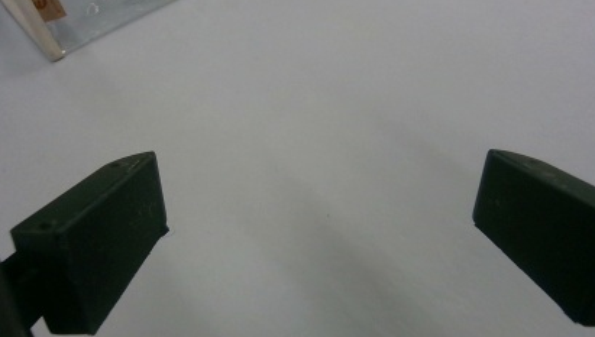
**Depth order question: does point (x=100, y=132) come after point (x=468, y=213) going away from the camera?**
Yes.

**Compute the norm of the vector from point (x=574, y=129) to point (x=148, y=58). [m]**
~0.303 m.

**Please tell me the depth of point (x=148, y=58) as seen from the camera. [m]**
~0.251 m.

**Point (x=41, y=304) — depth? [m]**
~0.057 m.

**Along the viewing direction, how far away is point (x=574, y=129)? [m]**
~0.194 m.

